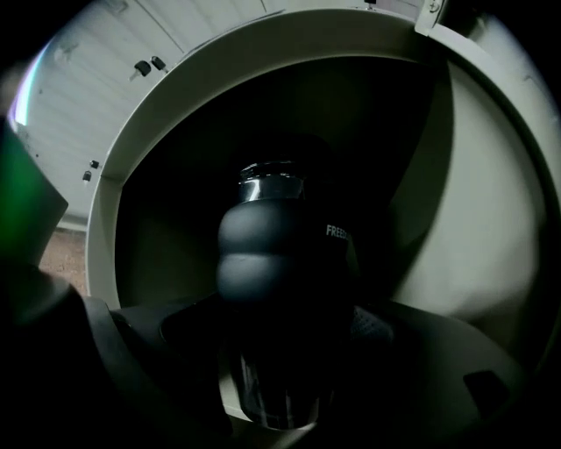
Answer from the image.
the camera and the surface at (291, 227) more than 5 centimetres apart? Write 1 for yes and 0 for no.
1
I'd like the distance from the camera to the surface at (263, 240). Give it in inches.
2.8 inches
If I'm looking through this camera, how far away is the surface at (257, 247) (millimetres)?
74 millimetres
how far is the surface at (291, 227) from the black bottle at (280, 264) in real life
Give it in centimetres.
2.1 centimetres
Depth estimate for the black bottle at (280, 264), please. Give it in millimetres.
70 millimetres
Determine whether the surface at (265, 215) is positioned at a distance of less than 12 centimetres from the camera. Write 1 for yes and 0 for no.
1
